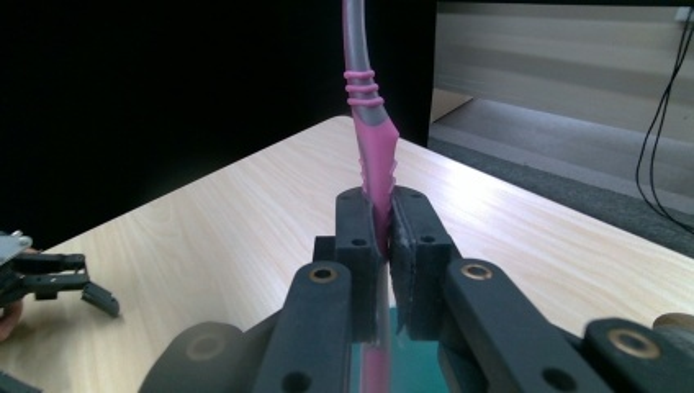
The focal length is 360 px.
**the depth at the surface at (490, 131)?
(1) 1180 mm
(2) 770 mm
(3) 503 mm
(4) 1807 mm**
(4) 1807 mm

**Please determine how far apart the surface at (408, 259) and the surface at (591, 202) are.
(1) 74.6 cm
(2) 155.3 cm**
(2) 155.3 cm

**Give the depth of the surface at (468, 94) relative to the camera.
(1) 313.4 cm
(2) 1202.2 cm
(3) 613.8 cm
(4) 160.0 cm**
(4) 160.0 cm

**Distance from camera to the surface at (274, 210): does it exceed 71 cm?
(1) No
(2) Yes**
(1) No

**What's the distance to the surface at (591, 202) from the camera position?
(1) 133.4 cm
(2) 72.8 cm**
(1) 133.4 cm

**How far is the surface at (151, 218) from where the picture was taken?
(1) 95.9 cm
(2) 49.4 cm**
(2) 49.4 cm

